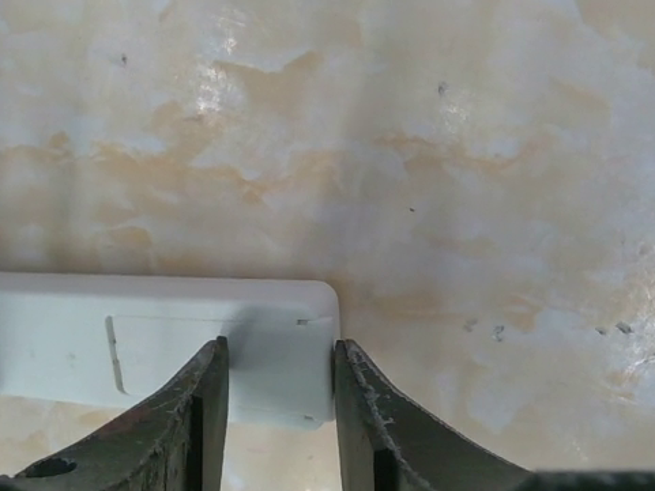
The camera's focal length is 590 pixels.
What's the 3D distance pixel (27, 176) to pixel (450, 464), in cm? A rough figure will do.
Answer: Roughly 16 cm in a straight line.
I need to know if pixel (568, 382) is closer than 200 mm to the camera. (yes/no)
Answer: yes
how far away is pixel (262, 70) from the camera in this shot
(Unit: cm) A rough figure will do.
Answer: Somewhere near 15 cm.
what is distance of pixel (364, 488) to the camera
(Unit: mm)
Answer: It's roughly 87 mm from the lens.
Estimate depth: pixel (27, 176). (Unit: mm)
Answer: Around 179 mm.
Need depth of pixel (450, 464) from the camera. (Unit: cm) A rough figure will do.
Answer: About 8 cm from the camera.
